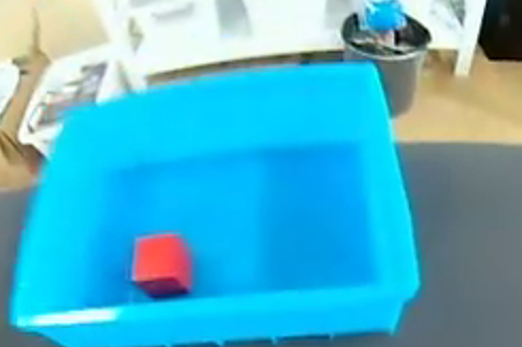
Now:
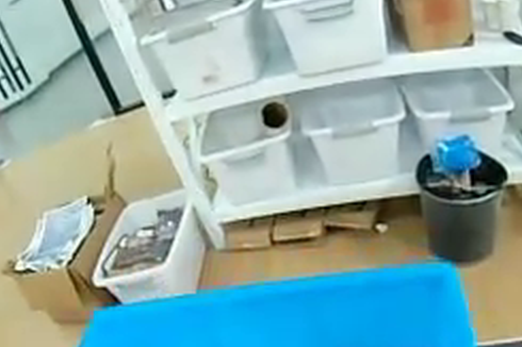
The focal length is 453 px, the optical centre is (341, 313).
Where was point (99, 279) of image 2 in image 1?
[24, 137]
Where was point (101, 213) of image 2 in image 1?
[26, 73]
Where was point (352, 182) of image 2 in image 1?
[277, 34]
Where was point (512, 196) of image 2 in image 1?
[434, 60]
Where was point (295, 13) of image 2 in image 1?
out of view
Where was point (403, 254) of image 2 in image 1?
hidden
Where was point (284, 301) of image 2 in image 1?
[234, 95]
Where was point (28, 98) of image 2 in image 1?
out of view
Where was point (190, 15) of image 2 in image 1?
out of view
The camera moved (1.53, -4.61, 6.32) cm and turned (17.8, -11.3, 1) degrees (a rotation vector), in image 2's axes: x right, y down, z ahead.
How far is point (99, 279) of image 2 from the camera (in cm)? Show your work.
Same point in image 1: (24, 137)
Lens distortion: too large to triangulate
Depth by eye ≈ 128.5 cm
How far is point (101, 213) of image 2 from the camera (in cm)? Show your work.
Same point in image 1: (26, 73)
Lens distortion: too large to triangulate
Depth by eye ≈ 143.1 cm
